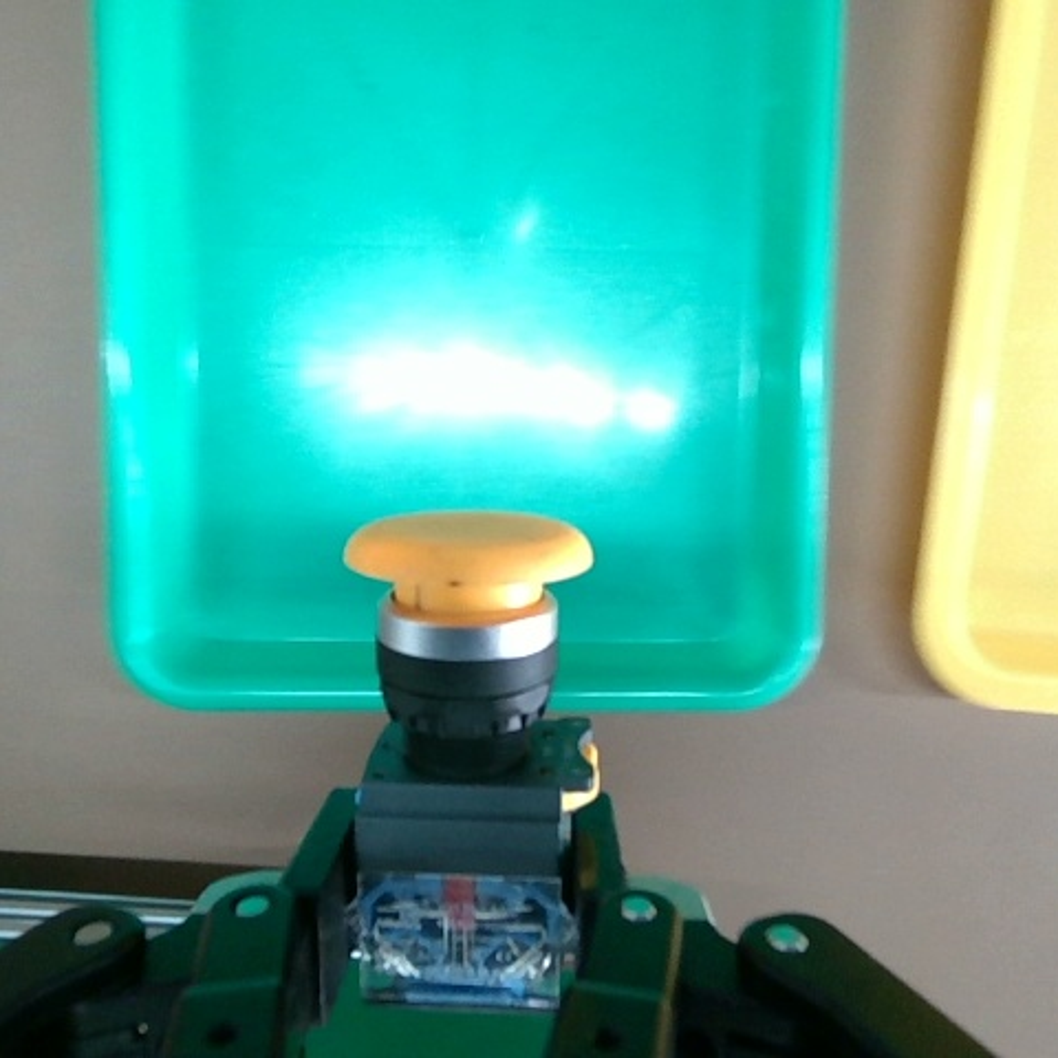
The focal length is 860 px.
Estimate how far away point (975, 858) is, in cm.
34.3
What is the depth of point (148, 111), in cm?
29.4
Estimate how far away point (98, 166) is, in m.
0.307
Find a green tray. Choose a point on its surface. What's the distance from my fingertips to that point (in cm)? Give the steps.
Where the fingertips would meet: at (474, 843), depth ~ 16.4 cm
Green tray: at (444, 252), depth ~ 31.5 cm
Forward = object depth - fingertip depth = 31.5 - 16.4 = 15.1 cm
Right of the fingertips ~ -2.1 cm
Down from the fingertips ~ -16.3 cm
Total distance = sqrt(forward**2 + right**2 + down**2) = sqrt(15.1**2 + (-2.1)**2 + (-16.3)**2) = 22.3 cm
